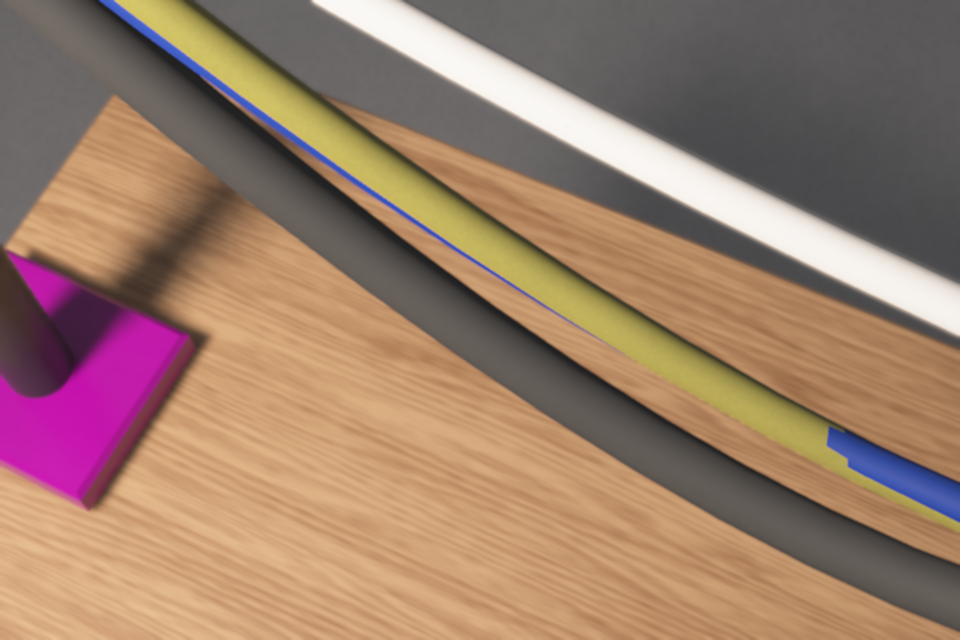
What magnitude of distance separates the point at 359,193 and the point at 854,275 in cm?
34.1

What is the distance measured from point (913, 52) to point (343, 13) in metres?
1.49

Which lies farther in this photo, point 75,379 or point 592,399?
point 75,379

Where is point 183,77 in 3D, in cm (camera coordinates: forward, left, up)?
(24.0, 5.0, 4.1)

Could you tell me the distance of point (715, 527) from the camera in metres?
0.45

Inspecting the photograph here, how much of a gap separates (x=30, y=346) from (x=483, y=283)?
15.3cm

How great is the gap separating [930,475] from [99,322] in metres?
0.32

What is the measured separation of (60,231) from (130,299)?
0.04 meters

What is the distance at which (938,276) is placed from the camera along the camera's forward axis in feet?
0.60

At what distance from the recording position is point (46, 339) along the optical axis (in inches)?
17.30

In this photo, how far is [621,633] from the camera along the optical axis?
1.443 ft

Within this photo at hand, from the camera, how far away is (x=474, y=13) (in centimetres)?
159.9

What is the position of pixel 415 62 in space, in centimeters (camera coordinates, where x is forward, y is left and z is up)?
(157.1, 7.2, 28.6)

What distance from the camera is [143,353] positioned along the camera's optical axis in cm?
46.8

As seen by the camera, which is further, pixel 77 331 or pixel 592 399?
pixel 77 331

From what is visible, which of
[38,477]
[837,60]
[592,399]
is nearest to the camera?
[592,399]

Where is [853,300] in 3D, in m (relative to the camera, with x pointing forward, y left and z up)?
(1.433, -0.379, 0.020)

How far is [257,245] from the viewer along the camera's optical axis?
1.648 ft

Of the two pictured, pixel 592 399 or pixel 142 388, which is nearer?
pixel 592 399

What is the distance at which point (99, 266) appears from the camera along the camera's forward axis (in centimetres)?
50.0

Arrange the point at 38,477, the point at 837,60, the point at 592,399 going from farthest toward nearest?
the point at 837,60
the point at 38,477
the point at 592,399

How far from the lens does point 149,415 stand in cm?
47.0

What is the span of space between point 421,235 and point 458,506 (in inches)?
4.01
